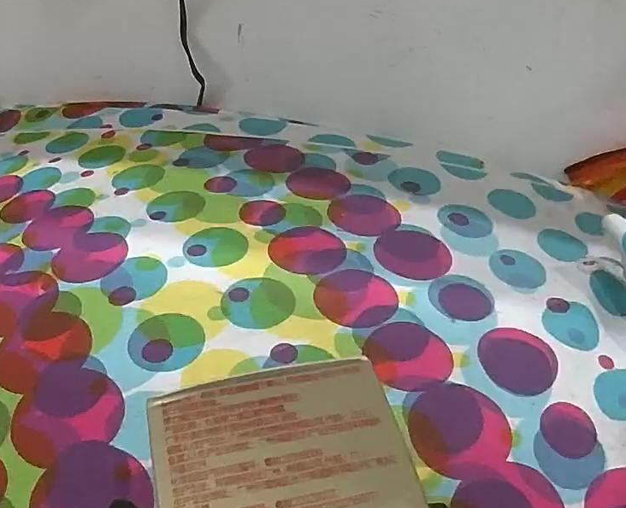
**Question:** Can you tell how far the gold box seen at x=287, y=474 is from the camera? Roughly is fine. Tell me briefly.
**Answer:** Around 8 cm.

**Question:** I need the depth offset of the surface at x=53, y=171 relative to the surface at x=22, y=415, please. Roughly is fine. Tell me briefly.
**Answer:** Close to 11 cm.

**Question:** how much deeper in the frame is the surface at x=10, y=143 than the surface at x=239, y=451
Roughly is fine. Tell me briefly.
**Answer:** About 19 cm further away.

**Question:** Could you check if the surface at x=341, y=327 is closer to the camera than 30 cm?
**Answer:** Yes

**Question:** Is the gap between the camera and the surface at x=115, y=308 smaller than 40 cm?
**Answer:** Yes

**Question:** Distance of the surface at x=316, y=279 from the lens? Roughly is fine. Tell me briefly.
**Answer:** Estimated at 18 cm.

